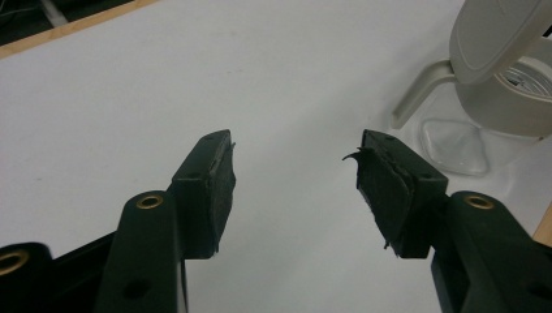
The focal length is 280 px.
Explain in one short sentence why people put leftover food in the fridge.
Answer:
The cold slows the growth of germs, so the food keeps longer.
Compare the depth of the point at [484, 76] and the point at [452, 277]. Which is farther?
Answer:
point at [484, 76]
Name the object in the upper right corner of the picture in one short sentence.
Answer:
It is a clear container with a pale grey top and a handle-like arm.
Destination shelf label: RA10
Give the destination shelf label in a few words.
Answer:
Shelf RA10
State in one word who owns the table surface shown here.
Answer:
Unknown
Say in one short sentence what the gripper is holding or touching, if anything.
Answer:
The gripper is empty and isn't holding anything.
